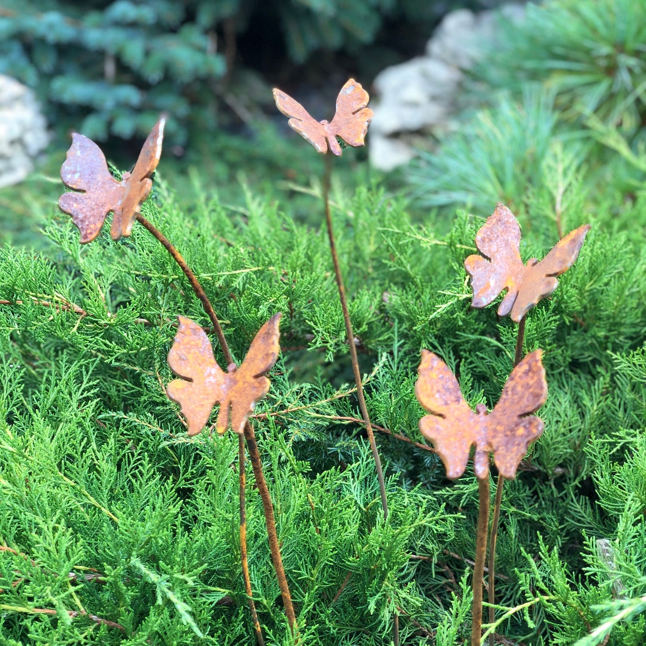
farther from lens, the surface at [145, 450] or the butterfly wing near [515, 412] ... The surface at [145, 450]
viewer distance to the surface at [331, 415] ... 701 millimetres
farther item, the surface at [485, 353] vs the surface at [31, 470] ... The surface at [485, 353]
